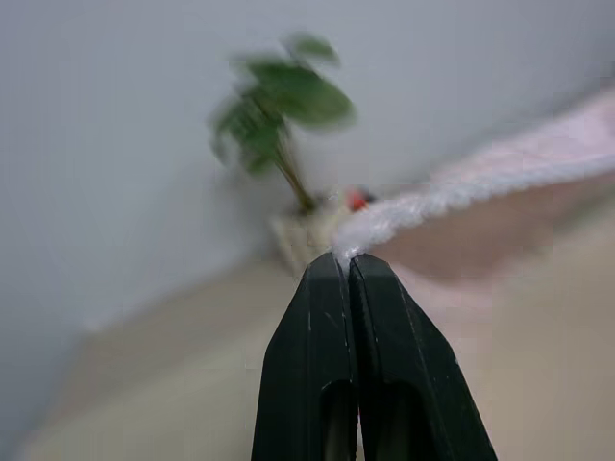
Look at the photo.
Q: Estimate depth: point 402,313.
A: 70 mm
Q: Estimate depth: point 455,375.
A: 62 mm
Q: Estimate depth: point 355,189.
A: 609 mm
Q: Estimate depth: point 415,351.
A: 63 mm
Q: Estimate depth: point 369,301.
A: 72 mm
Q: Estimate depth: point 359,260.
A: 88 mm
